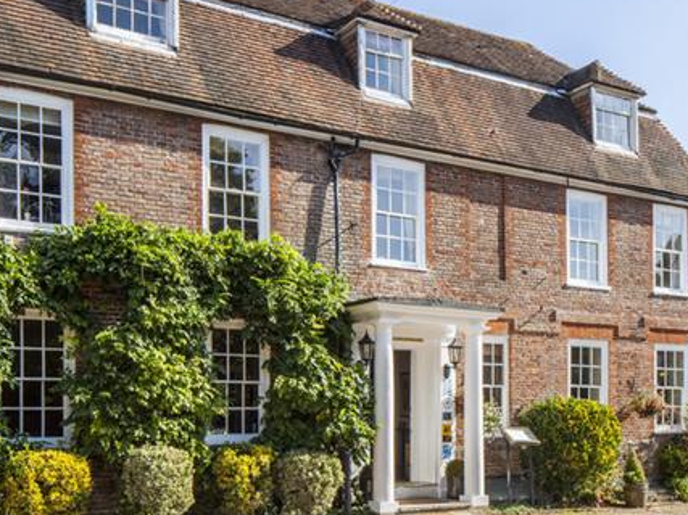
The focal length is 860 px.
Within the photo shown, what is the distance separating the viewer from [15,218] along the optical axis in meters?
11.6

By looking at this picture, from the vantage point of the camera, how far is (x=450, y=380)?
598 inches

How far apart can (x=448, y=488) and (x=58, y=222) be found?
775 centimetres

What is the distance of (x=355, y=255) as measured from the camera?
1455 cm

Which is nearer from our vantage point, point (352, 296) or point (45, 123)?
point (45, 123)

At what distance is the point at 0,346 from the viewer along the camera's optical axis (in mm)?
10802

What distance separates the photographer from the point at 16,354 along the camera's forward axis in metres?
11.5

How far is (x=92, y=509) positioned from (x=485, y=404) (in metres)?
7.47

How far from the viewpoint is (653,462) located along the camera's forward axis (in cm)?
1810

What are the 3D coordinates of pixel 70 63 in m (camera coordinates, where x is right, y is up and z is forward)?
(-3.91, 2.77, 12.14)

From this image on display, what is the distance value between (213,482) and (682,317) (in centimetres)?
1191

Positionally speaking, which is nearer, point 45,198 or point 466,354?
point 45,198

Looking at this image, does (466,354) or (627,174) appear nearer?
(466,354)

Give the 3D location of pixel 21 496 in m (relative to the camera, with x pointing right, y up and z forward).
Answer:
(-3.93, -2.92, 10.46)

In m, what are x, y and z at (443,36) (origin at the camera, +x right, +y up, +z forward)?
(2.19, 4.85, 18.79)

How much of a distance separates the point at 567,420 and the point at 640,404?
120 inches

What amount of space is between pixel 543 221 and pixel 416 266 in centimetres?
337

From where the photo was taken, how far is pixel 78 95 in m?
12.2

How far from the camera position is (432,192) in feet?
51.2

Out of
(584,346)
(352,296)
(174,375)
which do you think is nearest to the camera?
(174,375)

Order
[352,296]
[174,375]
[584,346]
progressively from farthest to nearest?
[584,346]
[352,296]
[174,375]

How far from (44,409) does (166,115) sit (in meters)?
4.62

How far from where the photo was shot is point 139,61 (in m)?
12.9
